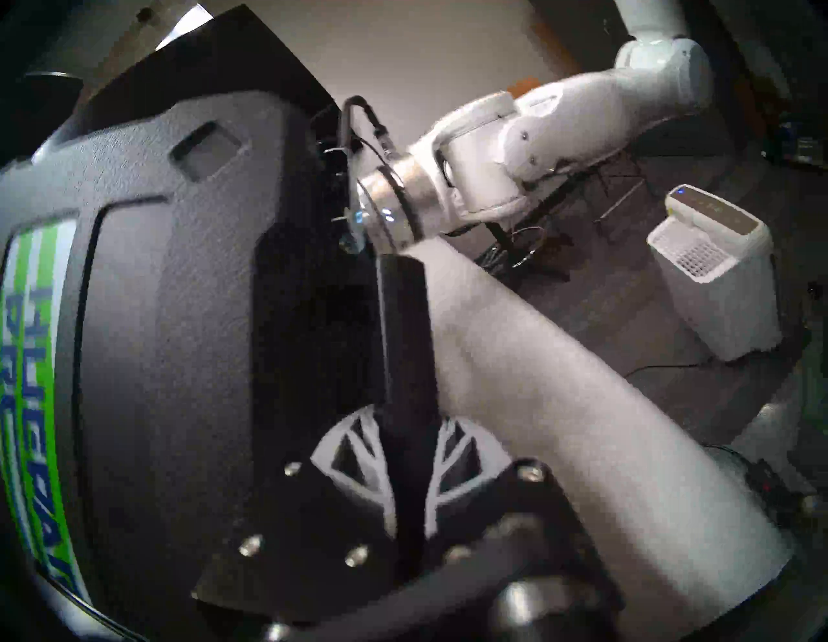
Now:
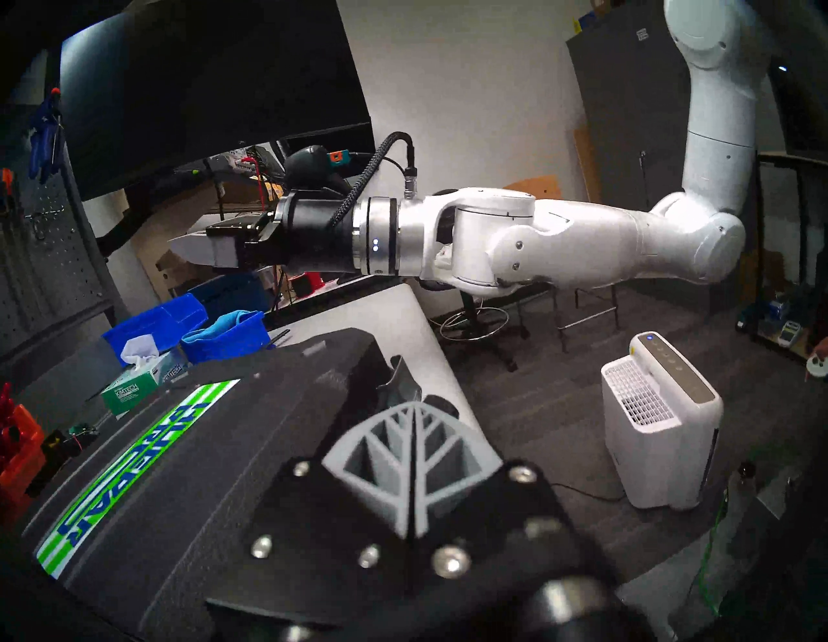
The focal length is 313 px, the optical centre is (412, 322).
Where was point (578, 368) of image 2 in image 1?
[630, 254]
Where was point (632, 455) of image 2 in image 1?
[704, 312]
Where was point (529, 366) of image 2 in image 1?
[582, 270]
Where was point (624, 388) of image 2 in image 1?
[675, 249]
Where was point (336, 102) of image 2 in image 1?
[299, 99]
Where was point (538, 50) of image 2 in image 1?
out of view
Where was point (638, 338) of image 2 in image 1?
[671, 196]
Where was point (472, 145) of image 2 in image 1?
[441, 83]
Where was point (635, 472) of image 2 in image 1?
[714, 327]
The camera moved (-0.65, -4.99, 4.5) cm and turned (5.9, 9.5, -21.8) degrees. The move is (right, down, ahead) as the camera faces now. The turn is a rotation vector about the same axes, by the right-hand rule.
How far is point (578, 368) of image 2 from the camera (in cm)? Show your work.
In image 1: (630, 254)
Lens distortion: too large to triangulate
Estimated depth ≈ 163.1 cm
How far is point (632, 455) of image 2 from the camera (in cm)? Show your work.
In image 1: (704, 312)
Lens distortion: too large to triangulate
Estimated depth ≈ 82.3 cm
